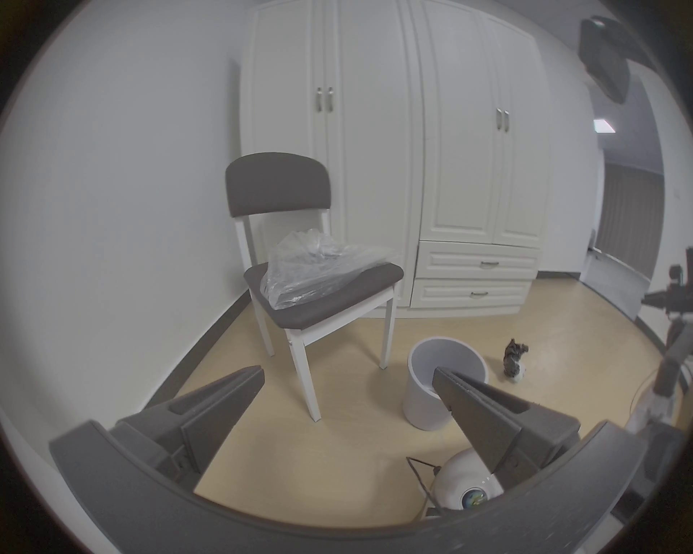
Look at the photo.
* **depth of pixel (348, 369) (centimeters):** 71.2
* **pixel (314, 129) vs pixel (438, 218) closest:** pixel (314, 129)
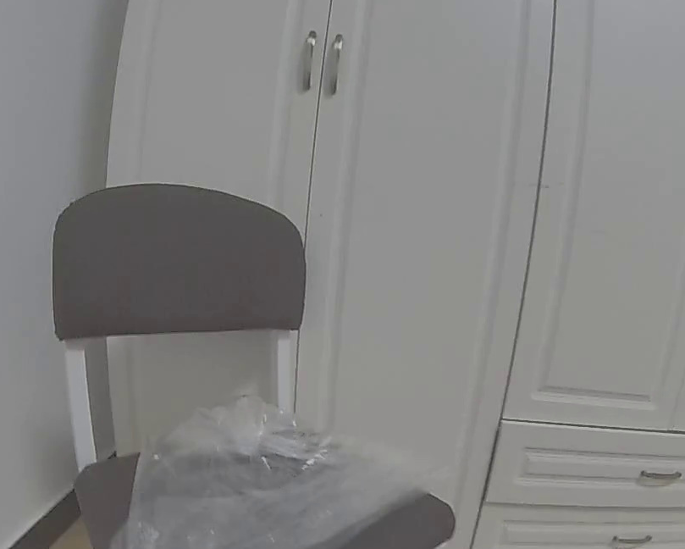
* **depth of pixel (213, 449) (centimeters):** 45.5
* **pixel (323, 36) vs pixel (190, 251) closest:** pixel (190, 251)
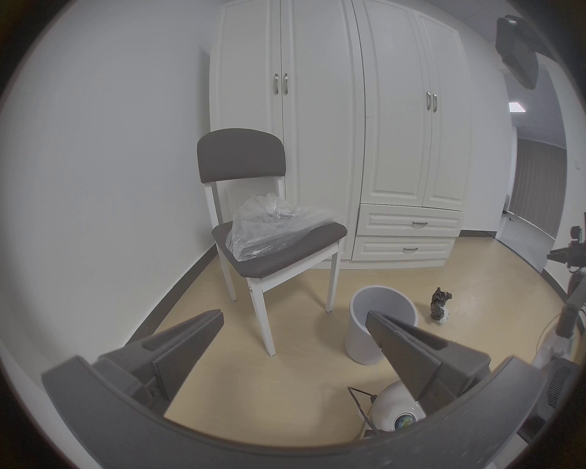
* **depth of pixel (350, 313) (centimeters):** 43.8
* **pixel (432, 241) vs pixel (154, 241) closest:** pixel (154, 241)
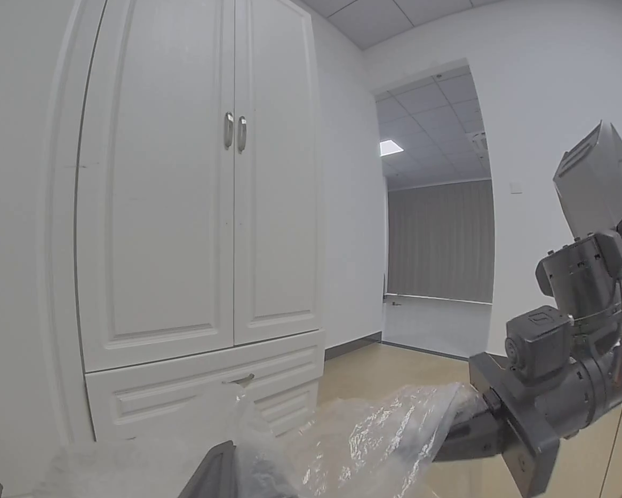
* **depth of pixel (361, 174) (centimeters):** 246.1
* **pixel (41, 435) vs pixel (369, 214) closest:** pixel (41, 435)
